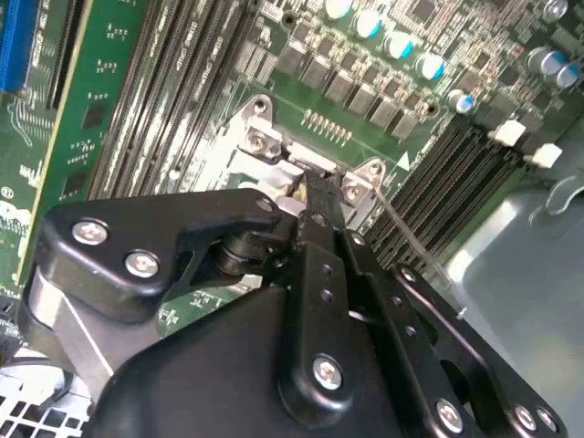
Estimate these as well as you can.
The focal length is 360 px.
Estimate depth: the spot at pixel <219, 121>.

The depth of the spot at pixel <219, 121> is 146 mm.

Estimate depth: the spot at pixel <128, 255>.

The depth of the spot at pixel <128, 255> is 69 mm.

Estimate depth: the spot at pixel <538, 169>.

The depth of the spot at pixel <538, 169> is 159 mm.

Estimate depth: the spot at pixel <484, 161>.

The depth of the spot at pixel <484, 161> is 154 mm.

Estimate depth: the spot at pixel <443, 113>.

The depth of the spot at pixel <443, 113> is 147 mm.

